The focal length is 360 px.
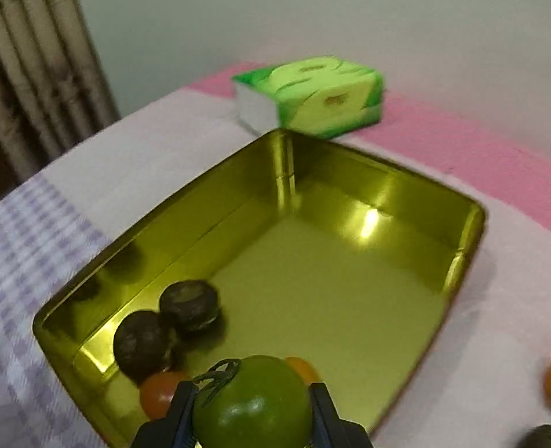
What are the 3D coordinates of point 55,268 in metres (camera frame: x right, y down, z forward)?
(-0.187, 0.029, 0.261)

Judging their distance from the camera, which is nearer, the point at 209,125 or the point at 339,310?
the point at 339,310

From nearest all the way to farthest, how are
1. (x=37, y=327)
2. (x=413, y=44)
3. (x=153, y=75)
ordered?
1. (x=37, y=327)
2. (x=413, y=44)
3. (x=153, y=75)

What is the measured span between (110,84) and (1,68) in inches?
15.06

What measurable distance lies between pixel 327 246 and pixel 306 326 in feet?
0.216

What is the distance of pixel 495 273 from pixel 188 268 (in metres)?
0.222

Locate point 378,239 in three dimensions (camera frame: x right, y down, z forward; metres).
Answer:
(0.074, 0.009, 0.250)

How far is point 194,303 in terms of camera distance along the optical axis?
195 mm

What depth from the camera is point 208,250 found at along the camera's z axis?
0.836ft

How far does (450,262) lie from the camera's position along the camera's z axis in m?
0.229

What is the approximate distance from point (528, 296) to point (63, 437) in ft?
1.059

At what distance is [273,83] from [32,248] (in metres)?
0.280

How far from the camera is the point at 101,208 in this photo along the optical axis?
313mm

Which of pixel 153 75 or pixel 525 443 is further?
pixel 153 75

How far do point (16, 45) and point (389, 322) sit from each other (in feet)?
3.812

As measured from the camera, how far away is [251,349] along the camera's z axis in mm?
195

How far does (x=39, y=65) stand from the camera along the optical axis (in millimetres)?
839

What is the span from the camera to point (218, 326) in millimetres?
208

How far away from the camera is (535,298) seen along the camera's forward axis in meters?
0.202

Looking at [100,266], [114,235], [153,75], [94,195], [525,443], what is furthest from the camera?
[153,75]

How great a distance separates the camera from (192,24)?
63.7cm

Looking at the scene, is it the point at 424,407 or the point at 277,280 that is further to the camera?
the point at 277,280

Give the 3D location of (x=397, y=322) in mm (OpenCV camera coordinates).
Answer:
(74, 56, 200)
